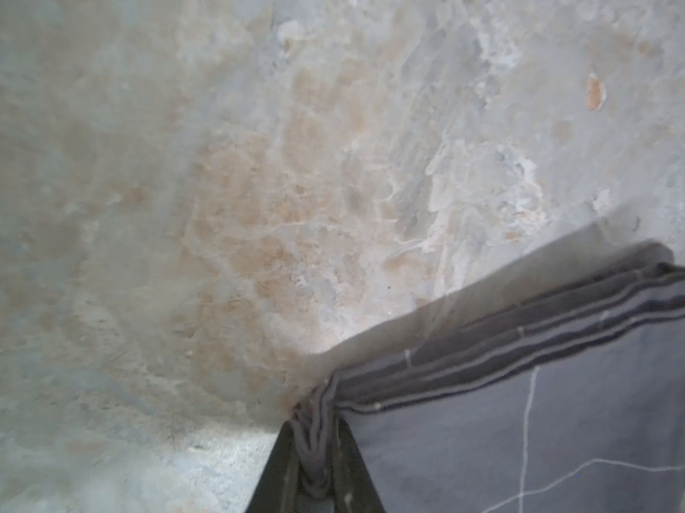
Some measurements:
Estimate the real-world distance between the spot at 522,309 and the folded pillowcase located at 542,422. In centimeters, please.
I get 4.5 cm.
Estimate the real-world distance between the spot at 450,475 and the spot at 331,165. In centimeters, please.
I get 11.5 cm.
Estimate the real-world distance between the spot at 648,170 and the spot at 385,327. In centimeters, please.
I get 11.1 cm.
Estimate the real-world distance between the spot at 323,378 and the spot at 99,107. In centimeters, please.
I get 9.0 cm.
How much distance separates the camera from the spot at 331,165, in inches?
That's 3.1 in.
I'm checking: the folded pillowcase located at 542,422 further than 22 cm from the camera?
No
